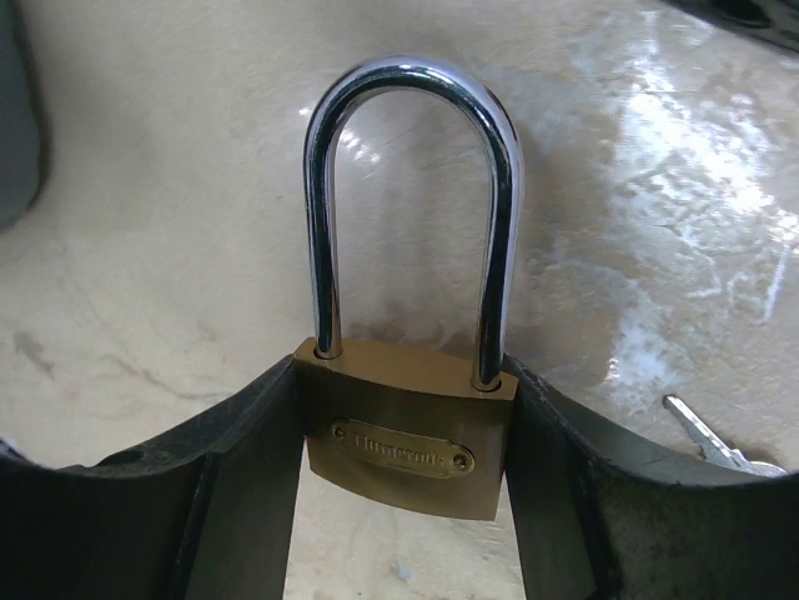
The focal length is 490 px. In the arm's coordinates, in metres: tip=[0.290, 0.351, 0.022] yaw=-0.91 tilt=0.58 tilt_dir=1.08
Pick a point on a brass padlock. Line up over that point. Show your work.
Brass padlock: pixel (406, 421)
Where the gripper would land: (404, 366)
Error right in the picture ~ 0.009 m
Error up in the picture ~ 0.000 m
Picture right, in the arm's axes = (cos(yaw), sin(yaw)) = (cos(-0.91), sin(-0.91)) = (0.614, -0.790)
Picture up, in the arm's axes = (-sin(yaw), cos(yaw)) = (0.790, 0.614)
Move = error right * picture right + error up * picture up = 0.009 * (0.614, -0.790) + 0.000 * (0.790, 0.614) = (0.006, -0.007) m
Goal = tip + move = (0.290, 0.351) + (0.006, -0.007) = (0.296, 0.344) m
Distance to move = sqrt(0.006**2 + (-0.007)**2) = 0.009 m
Already lined up (within 0.02 m)? 0.009 < 0.02, so yes
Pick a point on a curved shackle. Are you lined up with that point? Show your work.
Curved shackle: pixel (372, 78)
Where the gripper would land: (404, 366)
Error right in the picture ~ 0.005 m, after correcting for the viewing angle (in raw pixels, the point is left of the landing spot)
Error up in the picture ~ 0.076 m
Picture right, in the arm's axes = (cos(yaw), sin(yaw)) = (cos(-0.91), sin(-0.91)) = (0.614, -0.790)
Picture up, in the arm's axes = (-sin(yaw), cos(yaw)) = (0.790, 0.614)
Move = error right * picture right + error up * picture up = 0.005 * (0.614, -0.790) + 0.076 * (0.790, 0.614) = (0.063, 0.043) m
Goal = tip + move = (0.290, 0.351) + (0.063, 0.043) = (0.353, 0.394) m
Distance to move = sqrt(0.063**2 + 0.043**2) = 0.076 m
Lined up (within 0.02 m)? 0.076 >= 0.02, so no
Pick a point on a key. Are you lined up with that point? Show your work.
Key: pixel (717, 453)
Where the gripper would land: (404, 366)
Error right in the picture ~ 0.093 m
Error up in the picture ~ -0.023 m
Picture right, in the arm's axes = (cos(yaw), sin(yaw)) = (cos(-0.91), sin(-0.91)) = (0.614, -0.790)
Picture up, in the arm's axes = (-sin(yaw), cos(yaw)) = (0.790, 0.614)
Move = error right * picture right + error up * picture up = 0.093 * (0.614, -0.790) + (-0.023) * (0.790, 0.614) = (0.039, -0.088) m
Goal = tip + move = (0.290, 0.351) + (0.039, -0.088) = (0.329, 0.263) m
Distance to move = sqrt(0.039**2 + (-0.088)**2) = 0.096 m
Lined up (within 0.02 m)? 0.096 >= 0.02, so no
